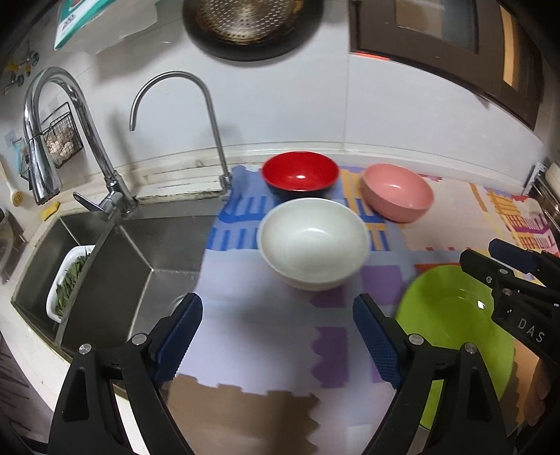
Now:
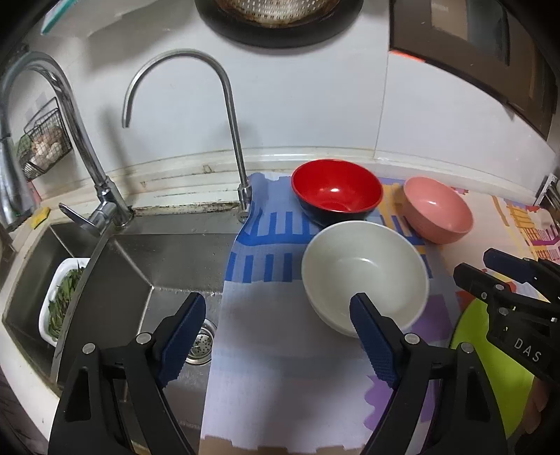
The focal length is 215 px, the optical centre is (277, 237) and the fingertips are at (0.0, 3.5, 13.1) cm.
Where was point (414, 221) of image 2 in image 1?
[373, 201]
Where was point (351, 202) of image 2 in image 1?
[314, 186]
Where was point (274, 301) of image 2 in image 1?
[245, 265]
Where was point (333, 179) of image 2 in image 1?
[298, 167]
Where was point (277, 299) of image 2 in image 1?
[247, 263]
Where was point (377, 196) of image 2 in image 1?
[333, 179]
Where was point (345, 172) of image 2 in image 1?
[309, 161]
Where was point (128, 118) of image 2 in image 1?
[134, 124]
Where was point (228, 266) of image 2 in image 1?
[209, 238]
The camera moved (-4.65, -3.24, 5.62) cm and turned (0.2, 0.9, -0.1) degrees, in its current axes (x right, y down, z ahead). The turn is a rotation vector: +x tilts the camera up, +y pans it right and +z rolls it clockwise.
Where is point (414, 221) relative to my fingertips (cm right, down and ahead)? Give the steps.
Match in image 1: (373, 201)
Lens distortion: too large to triangulate
Estimated depth ~ 24.5 cm
Right of the camera ~ 18.4 cm
Down from the camera ~ -2.2 cm
Offset = (right, down, depth) - fingertips = (18.4, -2.2, 24.5) - (0.0, 3.5, 13.1) = (18.4, -5.7, 11.4) cm
Would closing now pinch that exact spot? no
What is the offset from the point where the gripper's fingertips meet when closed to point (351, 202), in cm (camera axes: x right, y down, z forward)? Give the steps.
Match in image 1: (314, 186)
Lens distortion: too large to triangulate
Estimated depth ~ 29.5 cm
Right of the camera ~ 10.8 cm
Down from the camera ~ -5.1 cm
Offset = (right, down, depth) - fingertips = (10.8, -5.1, 29.5) - (0.0, 3.5, 13.1) = (10.8, -8.6, 16.4) cm
Would closing now pinch that exact spot? no
